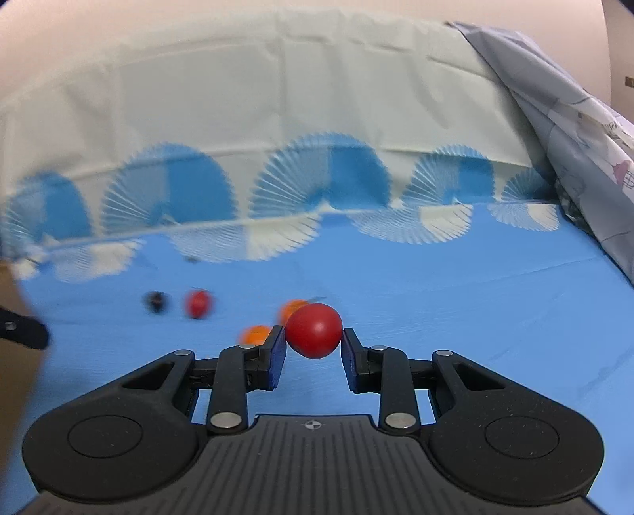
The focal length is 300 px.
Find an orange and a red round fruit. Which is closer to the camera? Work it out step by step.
Orange: at (254, 335), depth ≈ 26.8 cm
Red round fruit: at (316, 328), depth ≈ 12.7 cm
Depths: 12.7 < 26.8
Answer: red round fruit
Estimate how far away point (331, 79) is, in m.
0.460
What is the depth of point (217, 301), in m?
0.344
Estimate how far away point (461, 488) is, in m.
0.035
